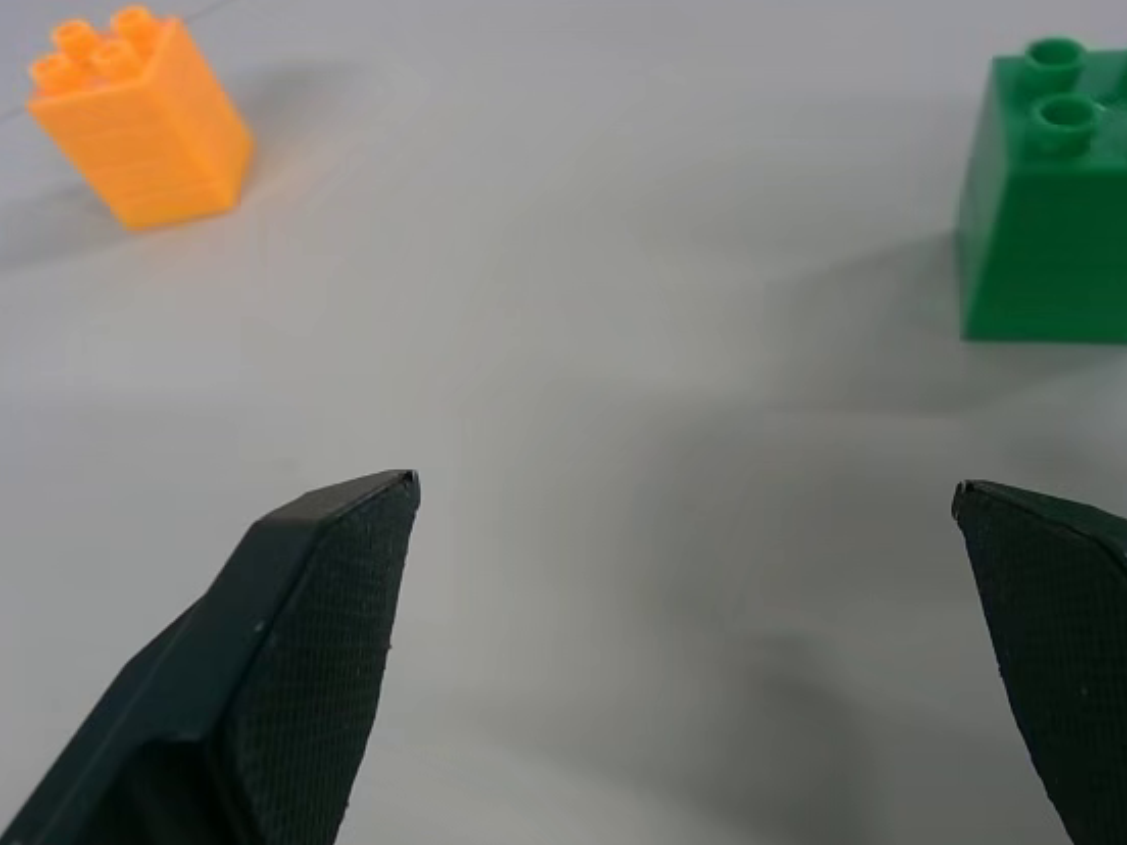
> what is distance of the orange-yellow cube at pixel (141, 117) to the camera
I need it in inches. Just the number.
7.6
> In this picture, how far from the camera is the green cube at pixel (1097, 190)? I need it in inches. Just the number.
4.7
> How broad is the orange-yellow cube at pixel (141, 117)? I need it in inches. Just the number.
1.6
